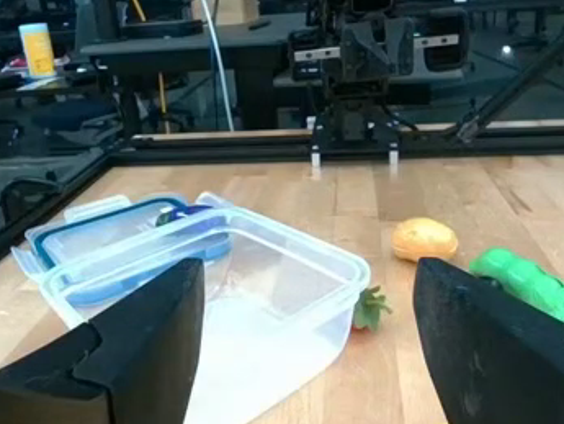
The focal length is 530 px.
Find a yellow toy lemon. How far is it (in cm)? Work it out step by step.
Position in the image: (425, 238)
Edge pixels: (393, 239), (456, 239)
Size in pixels = 456 - 393 = 63 px
Actual size ≈ 5.3 cm
Distance from the camera = focal length * actual size / size in pixels = 530 * 5.3 / 63 = 44.6 cm
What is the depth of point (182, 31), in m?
1.143
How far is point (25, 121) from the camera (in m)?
3.519
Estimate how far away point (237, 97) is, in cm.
109.3
